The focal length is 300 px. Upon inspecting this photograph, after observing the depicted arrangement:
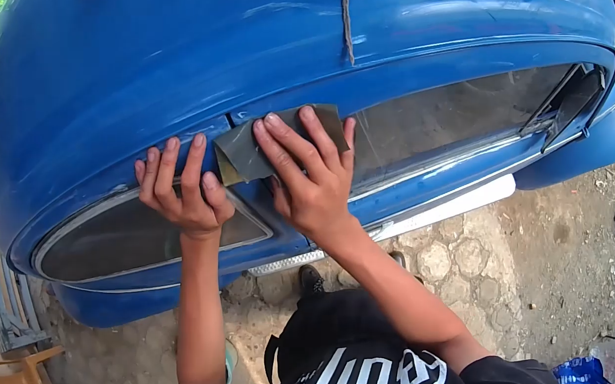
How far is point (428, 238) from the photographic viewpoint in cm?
140.0

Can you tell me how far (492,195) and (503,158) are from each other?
71.3 cm

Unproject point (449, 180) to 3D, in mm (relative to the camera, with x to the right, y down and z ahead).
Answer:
(311, -30, 615)

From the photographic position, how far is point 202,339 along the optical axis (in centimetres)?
33.4

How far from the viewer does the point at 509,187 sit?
1.197 m

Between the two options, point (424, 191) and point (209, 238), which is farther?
point (424, 191)

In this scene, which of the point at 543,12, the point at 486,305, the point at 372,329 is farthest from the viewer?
the point at 486,305

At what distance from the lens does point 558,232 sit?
4.372 ft

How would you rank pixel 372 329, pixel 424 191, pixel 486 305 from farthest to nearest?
pixel 486 305 → pixel 424 191 → pixel 372 329

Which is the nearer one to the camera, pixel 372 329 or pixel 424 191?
pixel 372 329

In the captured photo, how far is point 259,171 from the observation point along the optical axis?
11.41 inches

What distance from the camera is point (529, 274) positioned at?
1345 millimetres

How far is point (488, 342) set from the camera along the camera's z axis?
49.80 inches

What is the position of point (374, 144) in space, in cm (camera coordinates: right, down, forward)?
(39.1, -28.1, 174.1)

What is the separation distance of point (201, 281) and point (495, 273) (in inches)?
59.35

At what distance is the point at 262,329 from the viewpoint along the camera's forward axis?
1422 mm

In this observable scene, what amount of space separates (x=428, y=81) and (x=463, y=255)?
135.5 cm

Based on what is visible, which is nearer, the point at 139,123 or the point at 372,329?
the point at 139,123

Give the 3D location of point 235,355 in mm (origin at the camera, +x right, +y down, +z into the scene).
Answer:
(-393, 843, 1393)

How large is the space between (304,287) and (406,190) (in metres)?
0.955

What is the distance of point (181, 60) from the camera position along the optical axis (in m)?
0.219

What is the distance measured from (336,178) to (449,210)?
3.579 ft

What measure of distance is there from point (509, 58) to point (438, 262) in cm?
128.0
